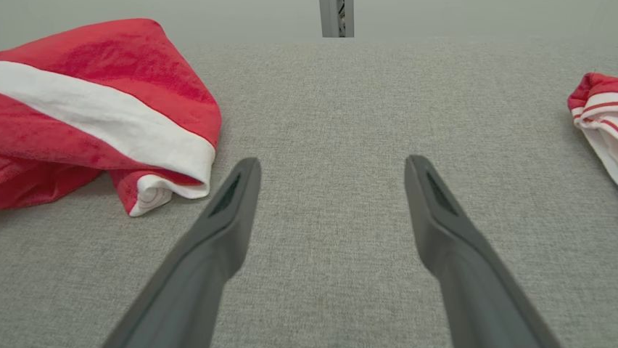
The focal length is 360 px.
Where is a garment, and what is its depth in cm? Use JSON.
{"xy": [0, 133], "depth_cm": 19.3}
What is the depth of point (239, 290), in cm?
17.4
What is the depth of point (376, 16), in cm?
71.0
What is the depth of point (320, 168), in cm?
23.4
